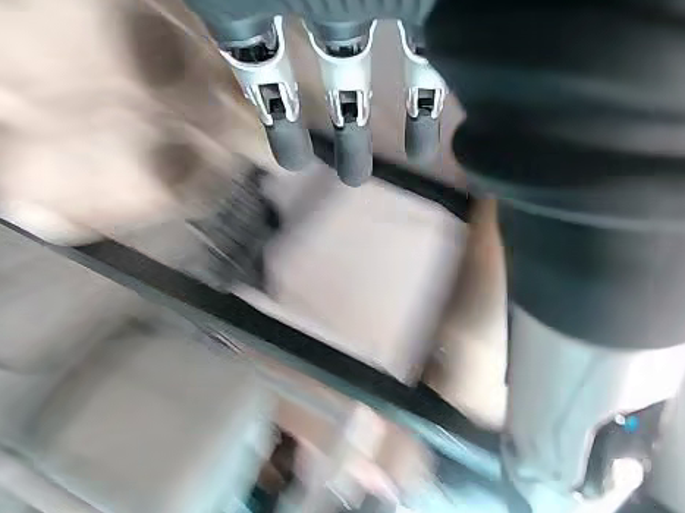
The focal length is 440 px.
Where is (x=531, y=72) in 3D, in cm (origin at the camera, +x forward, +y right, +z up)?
(4.4, 2.0, 1.9)

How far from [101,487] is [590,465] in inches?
45.46

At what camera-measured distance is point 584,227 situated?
50 millimetres

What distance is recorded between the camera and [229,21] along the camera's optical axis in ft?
0.26

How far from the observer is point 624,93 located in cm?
4.0

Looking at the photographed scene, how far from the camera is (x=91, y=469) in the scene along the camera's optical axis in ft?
3.30

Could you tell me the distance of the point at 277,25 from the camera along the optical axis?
0.10 m

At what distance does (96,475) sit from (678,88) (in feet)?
3.94

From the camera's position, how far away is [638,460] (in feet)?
0.21

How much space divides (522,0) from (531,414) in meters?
0.06

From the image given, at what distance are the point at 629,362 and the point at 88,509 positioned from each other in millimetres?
1159

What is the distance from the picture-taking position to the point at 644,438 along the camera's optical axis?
0.06m

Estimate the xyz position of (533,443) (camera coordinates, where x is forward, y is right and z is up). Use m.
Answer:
(0.073, 0.032, -0.031)

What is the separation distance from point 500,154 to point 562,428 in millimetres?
44

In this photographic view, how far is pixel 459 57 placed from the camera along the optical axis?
49 mm

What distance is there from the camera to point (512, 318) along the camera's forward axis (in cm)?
6.7

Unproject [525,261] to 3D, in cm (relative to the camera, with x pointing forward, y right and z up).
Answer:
(5.9, 2.5, -0.1)
